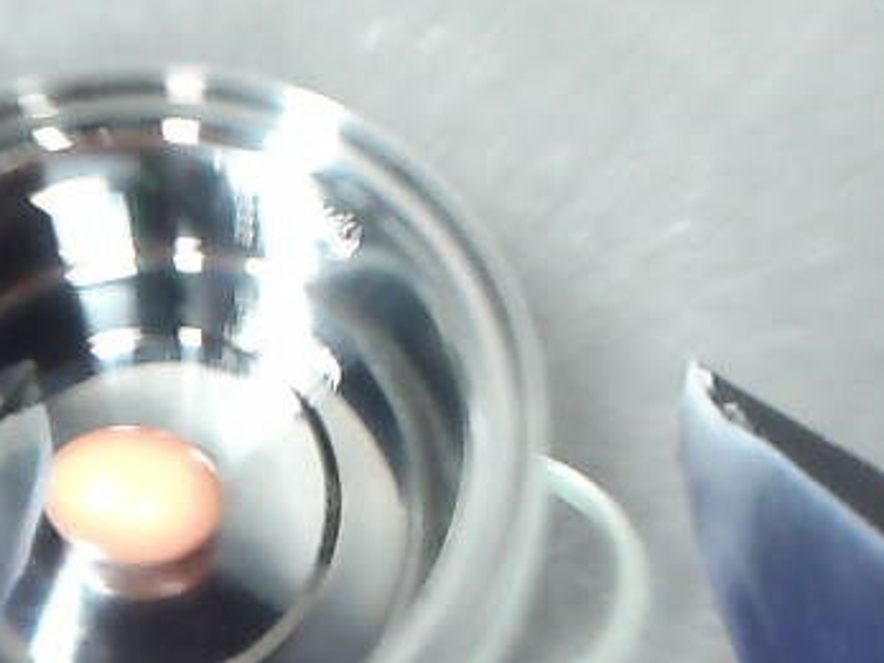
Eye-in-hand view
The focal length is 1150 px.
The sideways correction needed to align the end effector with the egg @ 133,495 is 0.077 m left.
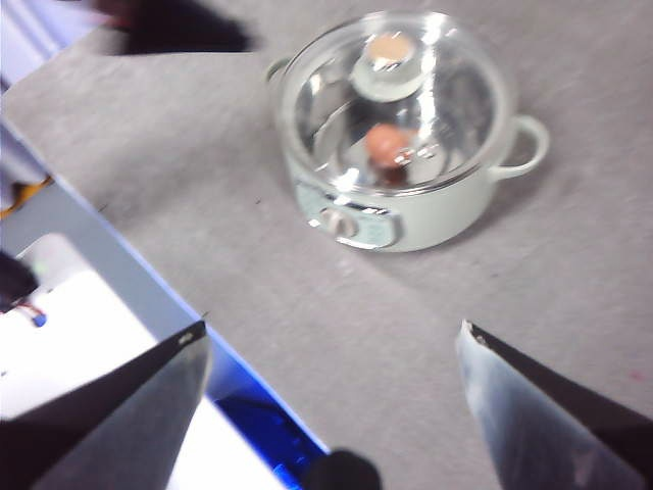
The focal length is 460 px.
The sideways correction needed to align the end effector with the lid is 0.056 m right.
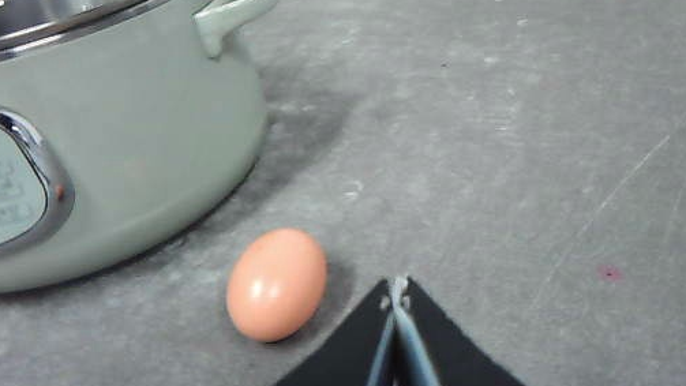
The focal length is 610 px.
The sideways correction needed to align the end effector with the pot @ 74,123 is 0.148 m left.
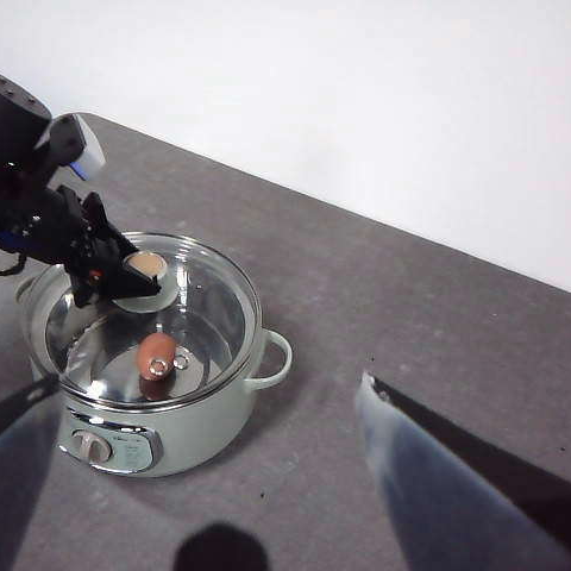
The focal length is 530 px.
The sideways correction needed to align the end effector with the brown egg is 0.057 m left.
